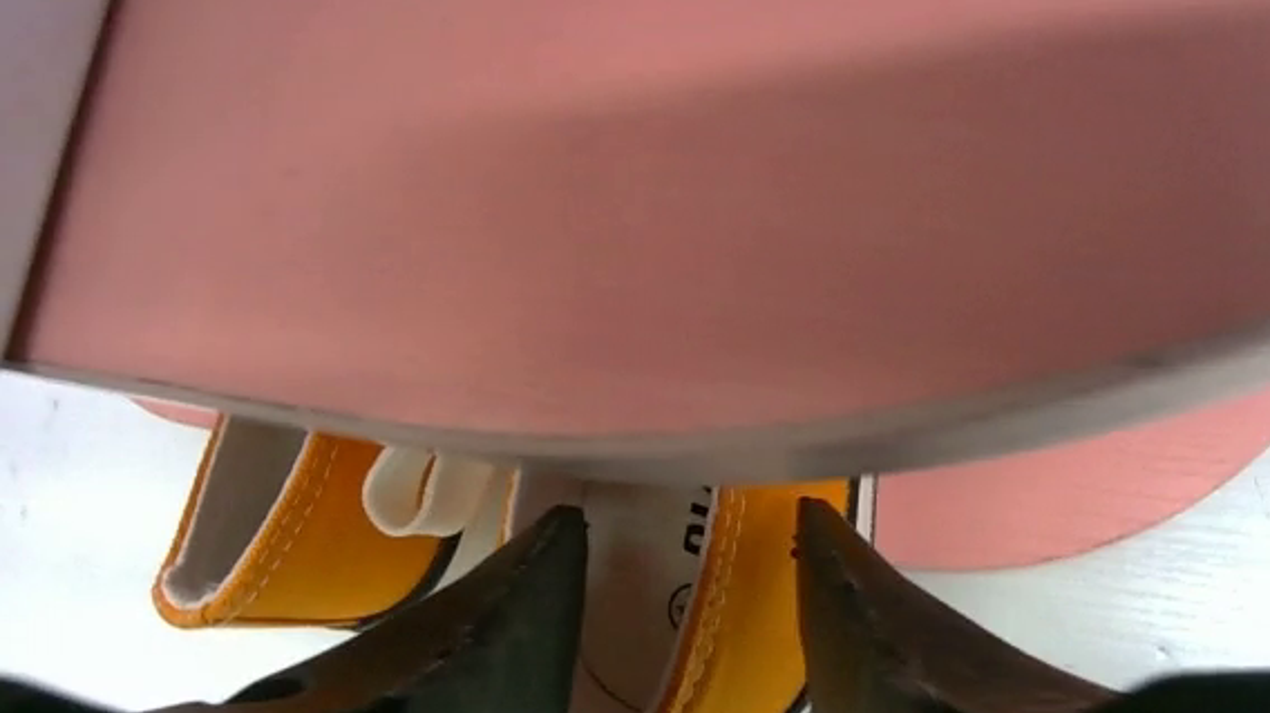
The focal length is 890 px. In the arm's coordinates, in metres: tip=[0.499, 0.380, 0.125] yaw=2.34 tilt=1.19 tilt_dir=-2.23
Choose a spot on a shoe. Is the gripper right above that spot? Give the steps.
Shoe: pixel (305, 528)
Going straight down, the gripper lands at: (815, 578)
Gap right in the image ≈ -0.081 m
Gap up in the image ≈ 0.004 m
Image right, in the arm's axes = (cos(yaw), sin(yaw)) = (cos(2.34), sin(2.34)) = (-0.696, 0.718)
Image up, in the arm's axes = (-sin(yaw), cos(yaw)) = (-0.718, -0.696)
Move = gap right · image right + gap up · image up = -0.081 · (-0.696, 0.718) + 0.004 · (-0.718, -0.696) = (0.054, -0.061) m
New position = tip + move = (0.499, 0.380) + (0.054, -0.061) = (0.553, 0.319) m
Length of the move = √(0.054² + (-0.061)²) = 0.081 m
Lined up (within 0.02 m)? 0.081 ≥ 0.02, so no
